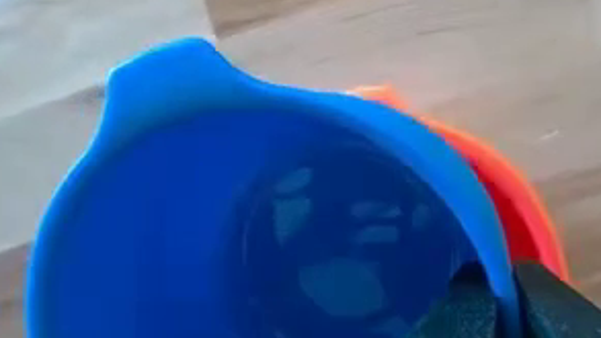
Taking depth into account, the spot at pixel (95, 212) and the spot at pixel (435, 37) are 13.2 cm apart.
In camera coordinates, the spot at pixel (95, 212) has a depth of 11.4 cm.
Between the spot at pixel (288, 185) and the spot at pixel (327, 177), the distance is 0.8 cm.
